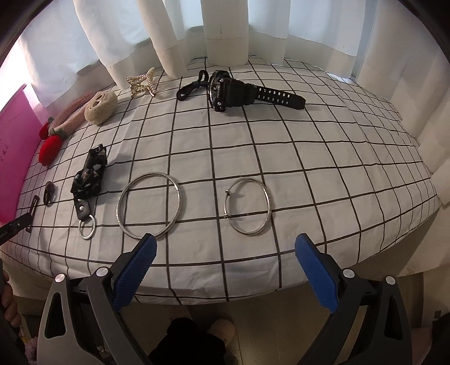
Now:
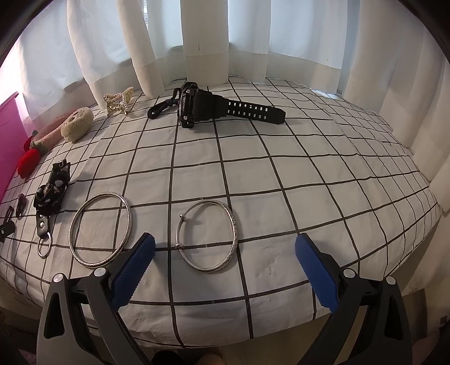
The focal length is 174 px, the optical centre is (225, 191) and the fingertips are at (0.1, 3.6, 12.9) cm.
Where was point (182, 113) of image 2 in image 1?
[216, 99]
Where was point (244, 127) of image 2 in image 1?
[269, 112]
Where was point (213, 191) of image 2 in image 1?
[250, 169]
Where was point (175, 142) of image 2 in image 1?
[210, 124]
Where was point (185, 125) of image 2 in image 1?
[218, 109]
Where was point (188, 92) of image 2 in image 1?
[222, 81]
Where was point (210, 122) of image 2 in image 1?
[240, 106]
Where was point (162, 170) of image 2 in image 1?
[203, 151]
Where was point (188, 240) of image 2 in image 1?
[233, 210]
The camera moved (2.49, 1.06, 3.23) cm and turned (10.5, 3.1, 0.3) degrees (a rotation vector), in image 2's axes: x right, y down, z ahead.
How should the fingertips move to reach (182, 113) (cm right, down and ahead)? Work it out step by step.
Match in image 1: (216, 99)
Lens distortion: too large to triangulate
Depth by eye ≈ 16.8 cm
Right of the camera ≈ -4.6 cm
Down from the camera ≈ -8.4 cm
Offset = (right, down, depth) − fingertips = (-4.6, -8.4, 16.8) − (0.1, 3.6, 12.9) = (-4.7, -12.0, 3.9) cm
Between the fingers? no
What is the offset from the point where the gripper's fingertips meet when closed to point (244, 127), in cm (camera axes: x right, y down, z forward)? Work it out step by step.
Match in image 1: (269, 112)
Lens distortion: too large to triangulate
Depth by eye ≈ 19.9 cm
Right of the camera ≈ 2.2 cm
Down from the camera ≈ -7.7 cm
Offset = (right, down, depth) − fingertips = (2.2, -7.7, 19.9) − (0.1, 3.6, 12.9) = (2.1, -11.3, 7.0) cm
Between the fingers? no
